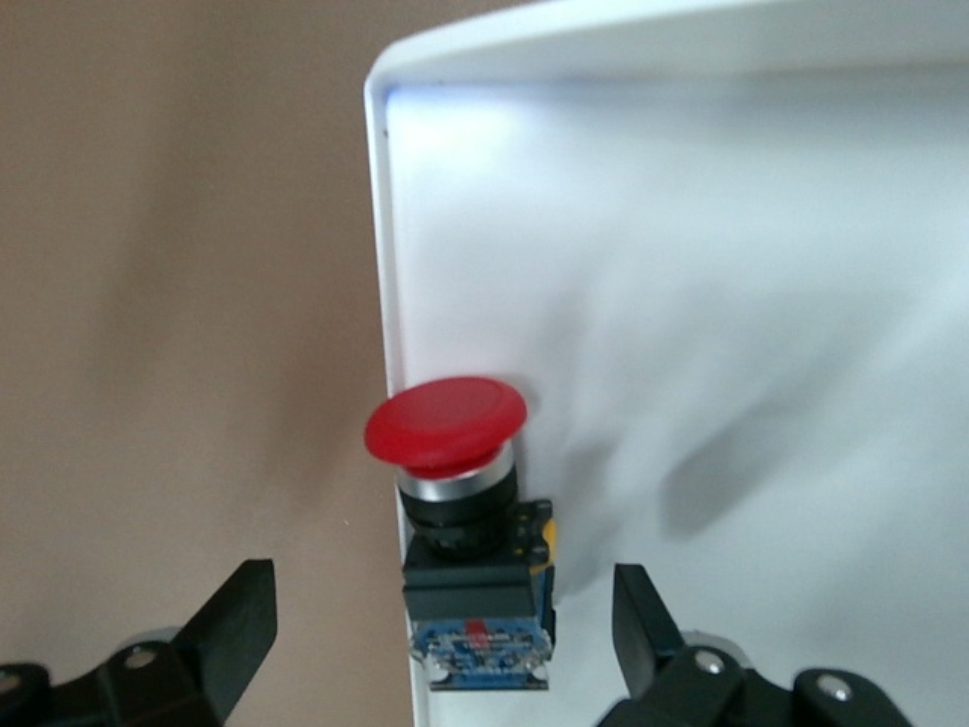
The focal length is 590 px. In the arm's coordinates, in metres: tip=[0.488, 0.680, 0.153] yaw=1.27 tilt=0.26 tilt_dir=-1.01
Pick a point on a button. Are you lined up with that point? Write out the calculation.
Button: pixel (454, 514)
Going straight down, the gripper lands at: (449, 579)
Error right in the image ≈ 0.003 m
Error up in the image ≈ 0.026 m
Image right, in the arm's axes = (cos(yaw), sin(yaw)) = (cos(1.27), sin(1.27)) = (0.296, 0.955)
Image up, in the arm's axes = (-sin(yaw), cos(yaw)) = (-0.955, 0.296)
Move = error right · image right + error up · image up = 0.003 · (0.296, 0.955) + 0.026 · (-0.955, 0.296) = (-0.024, 0.011) m
Target = tip + move = (0.488, 0.680) + (-0.024, 0.011) = (0.464, 0.691) m
Distance to move = √((-0.024)² + 0.011²) = 0.026 m
Lined up (within 0.02 m)? 0.026 ≥ 0.02, so no
